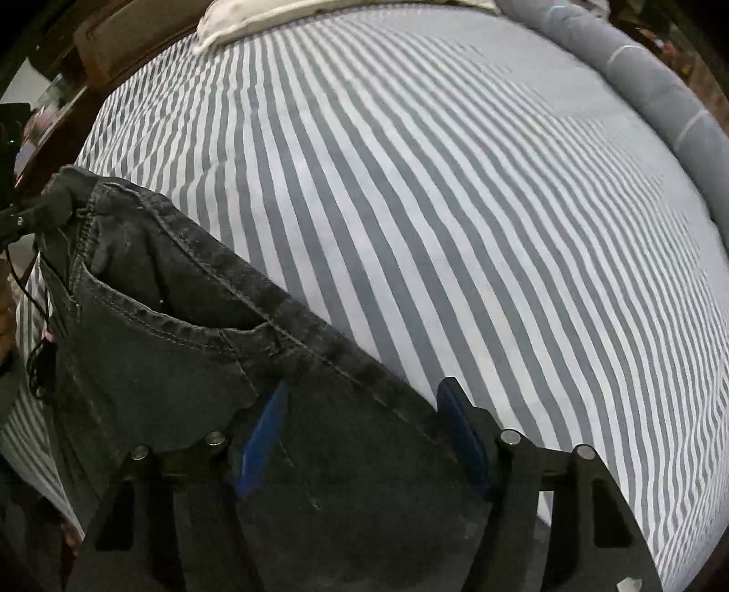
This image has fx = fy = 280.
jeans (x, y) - column 182, row 364
